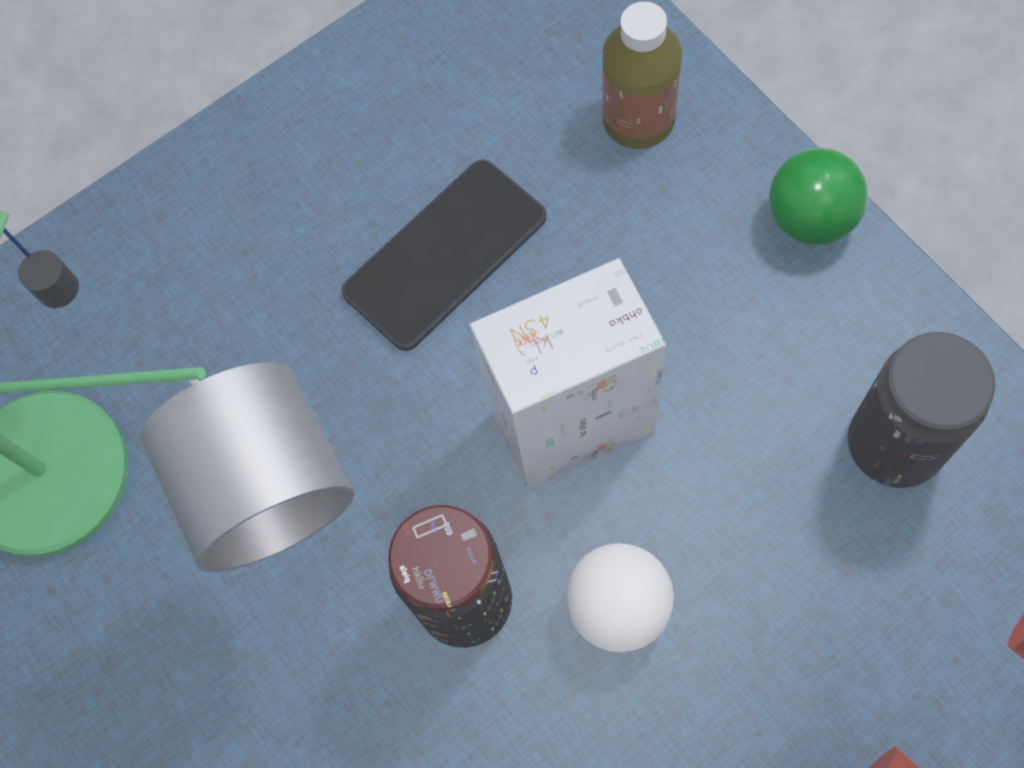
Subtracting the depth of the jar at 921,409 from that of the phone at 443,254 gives eighteen centimetres.
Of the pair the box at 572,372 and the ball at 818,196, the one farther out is the ball.
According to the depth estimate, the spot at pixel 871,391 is seventy-seven centimetres from the camera.
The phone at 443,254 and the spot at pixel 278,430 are thirty centimetres apart.
